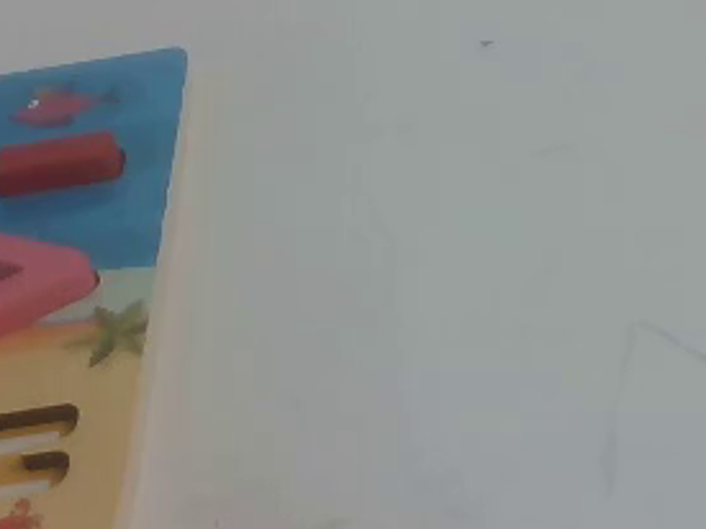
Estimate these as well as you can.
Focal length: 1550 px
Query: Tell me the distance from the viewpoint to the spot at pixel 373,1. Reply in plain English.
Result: The range from the camera to the spot at pixel 373,1 is 43.8 centimetres.
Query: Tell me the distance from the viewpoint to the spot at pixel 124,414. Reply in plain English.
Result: The range from the camera to the spot at pixel 124,414 is 32.8 centimetres.
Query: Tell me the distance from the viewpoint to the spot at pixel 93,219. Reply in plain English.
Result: The range from the camera to the spot at pixel 93,219 is 38.1 centimetres.
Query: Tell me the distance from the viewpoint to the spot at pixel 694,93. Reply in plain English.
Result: The range from the camera to the spot at pixel 694,93 is 37.3 centimetres.
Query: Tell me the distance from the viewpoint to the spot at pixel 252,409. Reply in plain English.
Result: The range from the camera to the spot at pixel 252,409 is 32.4 centimetres.
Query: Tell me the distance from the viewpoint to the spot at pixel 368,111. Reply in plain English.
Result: The range from the camera to the spot at pixel 368,111 is 39.7 centimetres.
